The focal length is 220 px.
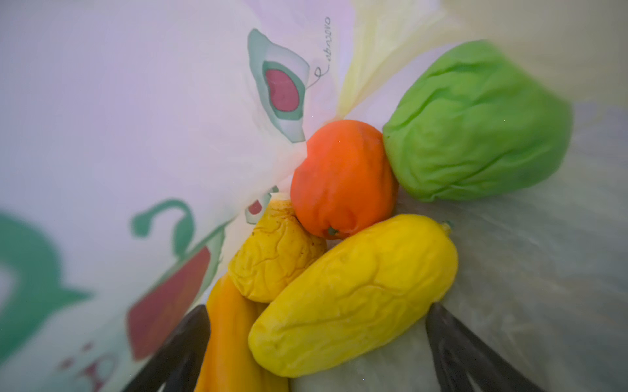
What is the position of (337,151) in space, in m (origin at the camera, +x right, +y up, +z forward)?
(0.012, 0.020, 0.120)

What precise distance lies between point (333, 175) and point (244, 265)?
83 mm

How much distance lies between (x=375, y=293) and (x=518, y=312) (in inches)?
2.43

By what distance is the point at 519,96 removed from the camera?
0.272 ft

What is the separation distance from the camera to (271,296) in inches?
5.42

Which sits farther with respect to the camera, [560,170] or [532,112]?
[560,170]

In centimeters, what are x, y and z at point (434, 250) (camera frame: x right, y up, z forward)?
(5.0, -2.4, 9.3)

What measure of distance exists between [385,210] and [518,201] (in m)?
0.068

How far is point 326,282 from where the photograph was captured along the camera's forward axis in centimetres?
10.3

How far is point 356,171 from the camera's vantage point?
11.4 centimetres

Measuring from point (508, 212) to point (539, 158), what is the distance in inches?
1.46

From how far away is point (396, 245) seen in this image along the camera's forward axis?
97mm

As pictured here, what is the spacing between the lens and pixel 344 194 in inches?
4.55

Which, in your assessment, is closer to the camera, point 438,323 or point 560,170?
point 438,323

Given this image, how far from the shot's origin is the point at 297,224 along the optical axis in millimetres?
149

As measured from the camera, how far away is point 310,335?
103 millimetres

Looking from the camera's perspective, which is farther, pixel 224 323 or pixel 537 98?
pixel 224 323
